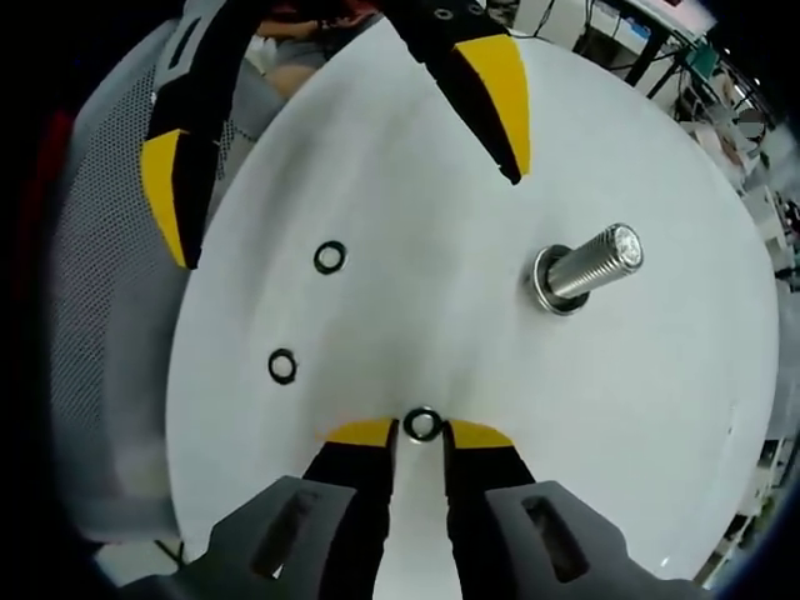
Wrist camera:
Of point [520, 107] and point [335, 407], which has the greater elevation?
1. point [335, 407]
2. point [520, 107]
2. point [520, 107]
